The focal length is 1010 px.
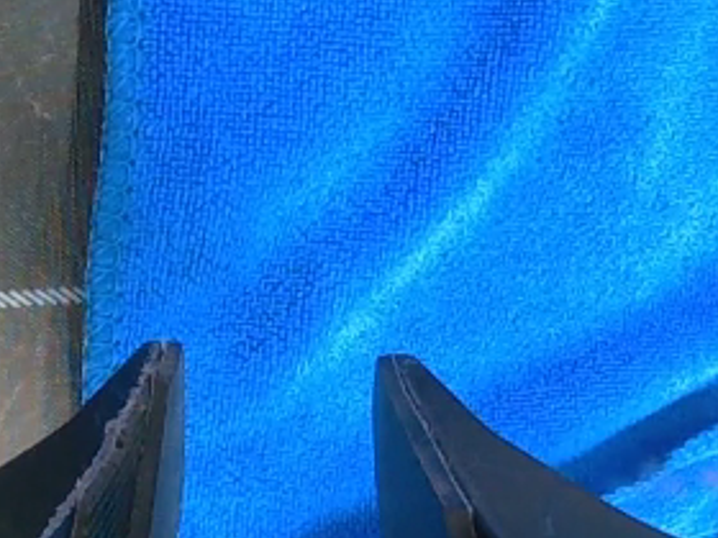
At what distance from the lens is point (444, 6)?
0.174 meters

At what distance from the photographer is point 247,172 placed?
0.170 meters

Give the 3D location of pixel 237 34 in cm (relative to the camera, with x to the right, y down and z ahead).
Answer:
(-2.0, -3.8, 16.0)

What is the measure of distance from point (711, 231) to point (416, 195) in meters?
0.075

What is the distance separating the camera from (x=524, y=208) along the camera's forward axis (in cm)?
19.7

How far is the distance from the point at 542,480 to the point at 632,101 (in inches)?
4.81

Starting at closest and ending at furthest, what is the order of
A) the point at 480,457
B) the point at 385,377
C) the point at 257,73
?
the point at 480,457 → the point at 385,377 → the point at 257,73

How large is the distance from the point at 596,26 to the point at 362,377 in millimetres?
79

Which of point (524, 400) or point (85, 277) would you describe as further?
point (524, 400)

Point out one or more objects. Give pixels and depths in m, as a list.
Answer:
- towel (557, 16): 0.184 m

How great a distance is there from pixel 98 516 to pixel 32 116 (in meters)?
0.086

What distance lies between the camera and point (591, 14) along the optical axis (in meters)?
0.187

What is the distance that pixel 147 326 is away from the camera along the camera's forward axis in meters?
0.172

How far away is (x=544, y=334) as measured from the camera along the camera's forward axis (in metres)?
0.210

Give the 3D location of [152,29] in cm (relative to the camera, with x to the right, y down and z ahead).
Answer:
(-3.2, -3.7, 15.4)

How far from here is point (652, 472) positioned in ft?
0.773

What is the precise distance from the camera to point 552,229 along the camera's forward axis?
0.202 metres

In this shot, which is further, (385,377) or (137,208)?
(137,208)
